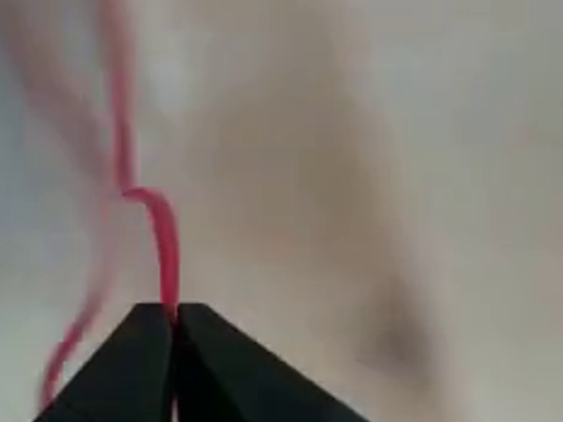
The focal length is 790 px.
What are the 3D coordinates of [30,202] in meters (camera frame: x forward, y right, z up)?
(0.189, -0.063, 0.002)

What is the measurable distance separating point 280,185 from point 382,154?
23mm

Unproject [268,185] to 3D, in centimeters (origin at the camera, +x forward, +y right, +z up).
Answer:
(18.0, -0.4, 0.6)

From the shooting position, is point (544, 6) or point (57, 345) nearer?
point (544, 6)

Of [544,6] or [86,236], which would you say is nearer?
[544,6]

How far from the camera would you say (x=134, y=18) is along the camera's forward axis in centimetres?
17.7

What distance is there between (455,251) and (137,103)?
7.7cm

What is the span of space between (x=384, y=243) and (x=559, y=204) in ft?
0.114

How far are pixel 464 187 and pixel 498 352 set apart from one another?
1.43 inches

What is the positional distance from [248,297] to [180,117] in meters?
0.044

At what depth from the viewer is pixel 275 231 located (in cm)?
18.2

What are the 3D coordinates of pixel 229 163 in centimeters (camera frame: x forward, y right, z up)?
(18.1, -1.2, 1.1)

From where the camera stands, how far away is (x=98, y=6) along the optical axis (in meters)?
0.178

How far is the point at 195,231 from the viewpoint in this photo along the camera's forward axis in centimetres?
18.5

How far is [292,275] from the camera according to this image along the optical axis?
18.4 cm

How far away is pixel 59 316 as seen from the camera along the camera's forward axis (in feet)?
0.634

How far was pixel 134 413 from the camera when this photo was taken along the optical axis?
7.1cm

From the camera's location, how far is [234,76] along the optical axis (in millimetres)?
177

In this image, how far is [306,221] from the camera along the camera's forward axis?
18.1cm
